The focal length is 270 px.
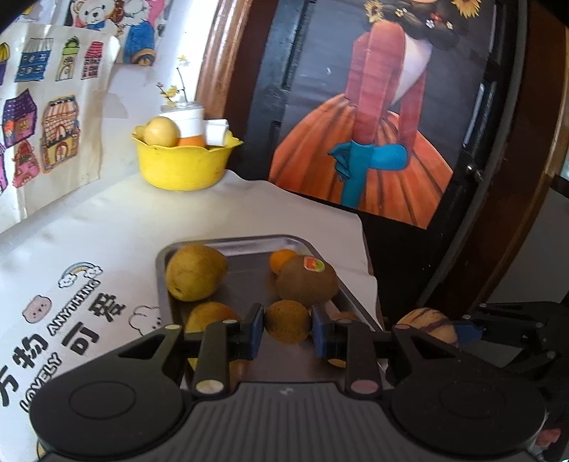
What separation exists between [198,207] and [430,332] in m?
0.383

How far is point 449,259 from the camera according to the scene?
873 mm

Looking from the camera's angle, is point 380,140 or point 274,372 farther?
point 380,140

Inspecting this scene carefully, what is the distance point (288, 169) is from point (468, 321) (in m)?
0.711

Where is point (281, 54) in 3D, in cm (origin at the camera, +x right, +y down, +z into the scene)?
(-1.4, -54.3, 60.0)

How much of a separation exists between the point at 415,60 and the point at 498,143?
1.354 ft

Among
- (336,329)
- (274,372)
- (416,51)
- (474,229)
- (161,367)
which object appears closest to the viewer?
(161,367)

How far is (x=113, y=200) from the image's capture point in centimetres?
36.9

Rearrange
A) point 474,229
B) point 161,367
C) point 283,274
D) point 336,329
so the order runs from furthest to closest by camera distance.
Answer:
point 474,229 > point 283,274 > point 336,329 > point 161,367

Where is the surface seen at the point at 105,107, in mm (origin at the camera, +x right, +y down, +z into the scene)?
(-305, -234, 318)

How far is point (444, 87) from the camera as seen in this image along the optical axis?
1.975 feet

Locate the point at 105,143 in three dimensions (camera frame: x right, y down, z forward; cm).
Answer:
(-31.8, -18.1, 35.7)

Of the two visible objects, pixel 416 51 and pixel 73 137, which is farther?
pixel 416 51

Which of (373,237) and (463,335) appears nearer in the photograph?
(463,335)

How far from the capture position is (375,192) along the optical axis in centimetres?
81.0

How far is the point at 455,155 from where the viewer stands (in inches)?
28.21

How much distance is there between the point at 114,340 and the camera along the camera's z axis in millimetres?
184

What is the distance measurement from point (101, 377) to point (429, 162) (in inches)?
36.04

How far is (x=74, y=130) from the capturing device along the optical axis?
26.7 cm

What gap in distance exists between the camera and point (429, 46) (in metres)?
0.535

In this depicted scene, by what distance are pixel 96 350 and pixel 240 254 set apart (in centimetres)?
20.9

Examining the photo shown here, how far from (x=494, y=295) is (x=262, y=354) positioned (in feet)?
2.387

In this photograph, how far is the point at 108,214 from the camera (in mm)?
333
